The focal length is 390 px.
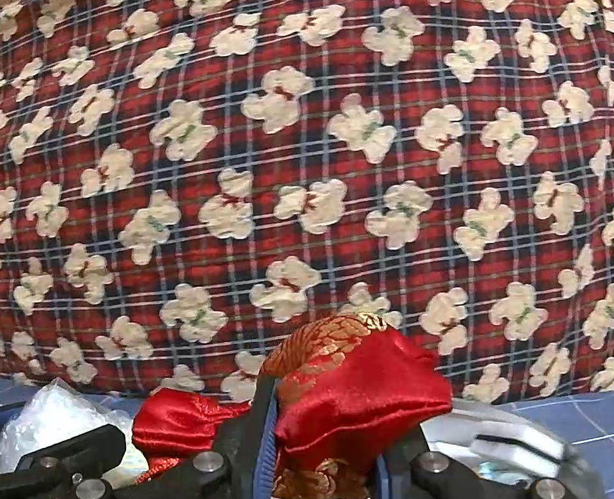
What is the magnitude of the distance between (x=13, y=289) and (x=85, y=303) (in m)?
0.136

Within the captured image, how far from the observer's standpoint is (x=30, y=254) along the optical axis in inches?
16.90

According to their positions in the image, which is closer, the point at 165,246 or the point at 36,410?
the point at 36,410

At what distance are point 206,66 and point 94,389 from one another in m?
0.439

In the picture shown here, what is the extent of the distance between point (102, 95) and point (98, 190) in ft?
0.412

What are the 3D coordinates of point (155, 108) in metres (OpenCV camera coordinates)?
(-0.176, -0.167, 0.412)

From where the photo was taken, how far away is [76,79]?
0.435m

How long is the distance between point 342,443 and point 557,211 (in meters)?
0.450

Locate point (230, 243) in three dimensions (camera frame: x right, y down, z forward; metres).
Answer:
(-0.084, -0.008, 0.424)

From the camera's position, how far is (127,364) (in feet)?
1.457

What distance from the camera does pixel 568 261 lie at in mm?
406

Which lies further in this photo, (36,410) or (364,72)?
(364,72)

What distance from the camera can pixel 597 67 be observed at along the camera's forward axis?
0.381 m

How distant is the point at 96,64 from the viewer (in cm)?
43.5

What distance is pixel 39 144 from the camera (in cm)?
41.8

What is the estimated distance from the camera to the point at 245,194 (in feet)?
1.375

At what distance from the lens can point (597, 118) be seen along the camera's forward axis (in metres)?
0.385

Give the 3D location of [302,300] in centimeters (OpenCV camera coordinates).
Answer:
(-0.5, 5.6, 43.1)

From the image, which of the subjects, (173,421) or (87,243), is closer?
(173,421)

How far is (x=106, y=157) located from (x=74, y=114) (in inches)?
3.49

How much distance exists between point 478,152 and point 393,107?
0.112 m
